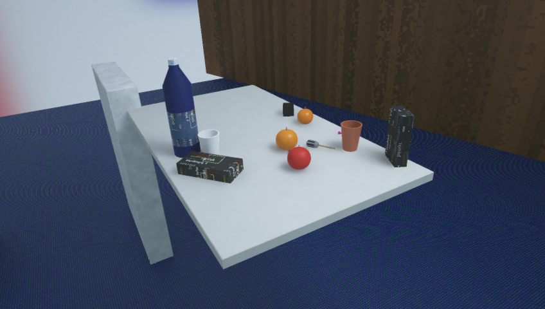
The bottle at column 180, row 110 sits one hundred nine centimetres from the camera.
Of the cube at column 288, row 109 and the cup at column 350, row 134, the shallower in depth is the cup.
In the depth comparison of the point at column 508, row 237 and the point at column 196, row 163, the closer one is the point at column 196, row 163.
As the crow flies, the box at column 210, row 167 to the point at column 532, row 286 is one hundred seventy-six centimetres.
The box at column 210, row 167 lies at roughly one hundred two centimetres from the camera.
The point at column 217, row 268 lies at roughly one hundred ninety-five centimetres from the camera.
In terms of distance to the camera, between the point at column 532, row 286 and the point at column 292, row 103 the larger belongs to the point at column 532, row 286.
In the real scene, the point at column 196, row 163 and the point at column 357, row 131 are separated by fifty-one centimetres, point to point.
